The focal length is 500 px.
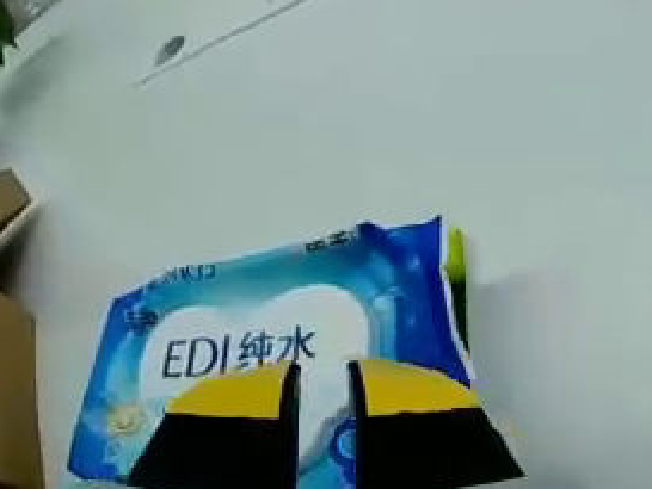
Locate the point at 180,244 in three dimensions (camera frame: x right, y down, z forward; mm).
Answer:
(-89, 2, 303)

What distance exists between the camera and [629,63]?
202mm

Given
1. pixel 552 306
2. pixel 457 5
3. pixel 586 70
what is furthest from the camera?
pixel 457 5

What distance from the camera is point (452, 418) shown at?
9.2 cm

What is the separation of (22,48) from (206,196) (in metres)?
0.94

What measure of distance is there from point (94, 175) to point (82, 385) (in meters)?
0.20

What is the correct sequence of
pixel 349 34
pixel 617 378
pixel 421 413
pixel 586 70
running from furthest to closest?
pixel 349 34
pixel 586 70
pixel 617 378
pixel 421 413

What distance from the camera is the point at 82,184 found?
1.353 ft

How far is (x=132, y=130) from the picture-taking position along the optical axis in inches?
16.16

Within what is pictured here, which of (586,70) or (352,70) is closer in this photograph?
(586,70)

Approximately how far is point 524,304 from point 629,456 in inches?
2.92

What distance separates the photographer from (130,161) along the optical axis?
38.5 cm

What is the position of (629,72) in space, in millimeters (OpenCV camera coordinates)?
(147, -75, 200)

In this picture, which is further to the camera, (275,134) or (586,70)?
(275,134)

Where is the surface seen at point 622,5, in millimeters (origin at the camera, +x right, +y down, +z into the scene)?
(164, -121, 217)

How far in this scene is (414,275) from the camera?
0.17 meters

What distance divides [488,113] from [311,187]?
0.331 ft

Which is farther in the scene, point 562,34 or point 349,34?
point 349,34

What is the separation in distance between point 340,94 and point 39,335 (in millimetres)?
283

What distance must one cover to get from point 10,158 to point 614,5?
675 millimetres

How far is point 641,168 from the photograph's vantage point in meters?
0.18

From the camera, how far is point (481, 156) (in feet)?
0.74

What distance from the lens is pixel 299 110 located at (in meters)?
0.31
